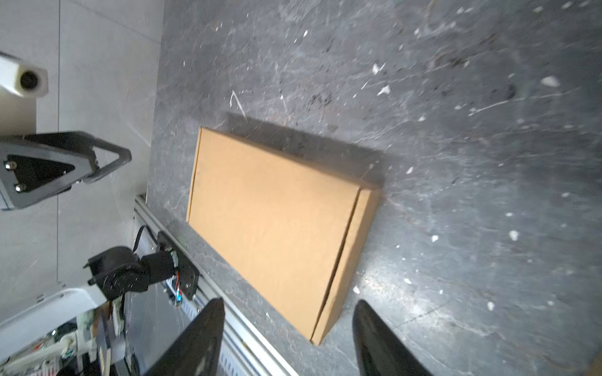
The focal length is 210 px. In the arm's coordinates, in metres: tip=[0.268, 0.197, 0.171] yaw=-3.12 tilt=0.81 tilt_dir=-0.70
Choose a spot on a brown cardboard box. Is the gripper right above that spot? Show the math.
Brown cardboard box: pixel (281, 216)
Spot straight below the gripper: (379, 243)
Gap right in the picture ≈ -0.093 m
Gap up in the picture ≈ 0.025 m
Picture right, in the arm's axes = (cos(yaw), sin(yaw)) = (cos(-3.12), sin(-3.12)) = (-1.000, -0.022)
Picture up, in the arm's axes = (-sin(yaw), cos(yaw)) = (0.022, -1.000)
Move = gap right × picture right + gap up × picture up = -0.093 × (-1.000, -0.022) + 0.025 × (0.022, -1.000) = (0.094, -0.023) m
Goal = tip + move = (0.268, 0.197) + (0.094, -0.023) = (0.362, 0.174) m
Length of the move = √(0.094² + (-0.023)²) = 0.097 m
Lined up (within 0.02 m)? 0.097 ≥ 0.02, so no
